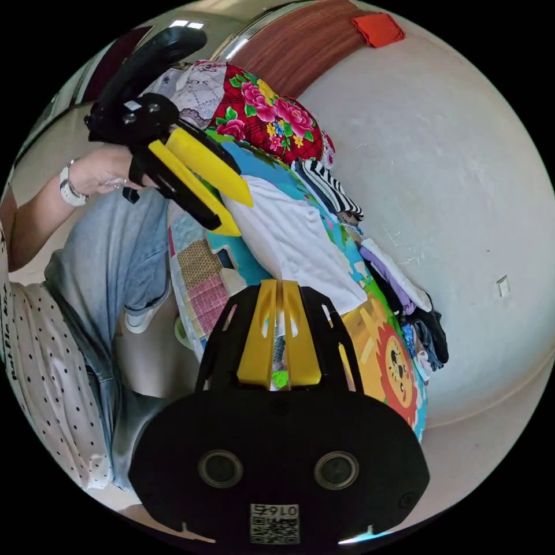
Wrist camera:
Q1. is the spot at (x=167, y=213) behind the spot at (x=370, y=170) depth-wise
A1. no

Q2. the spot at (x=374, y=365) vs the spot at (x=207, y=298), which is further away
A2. the spot at (x=374, y=365)

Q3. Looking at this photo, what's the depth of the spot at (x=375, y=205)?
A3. 101.3 centimeters

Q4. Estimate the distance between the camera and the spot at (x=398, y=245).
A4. 97.7 centimeters

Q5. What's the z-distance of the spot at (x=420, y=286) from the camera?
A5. 91.5 centimeters

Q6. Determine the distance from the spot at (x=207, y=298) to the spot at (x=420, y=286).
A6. 131.0 centimeters

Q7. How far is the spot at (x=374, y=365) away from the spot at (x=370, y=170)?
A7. 129.4 centimeters

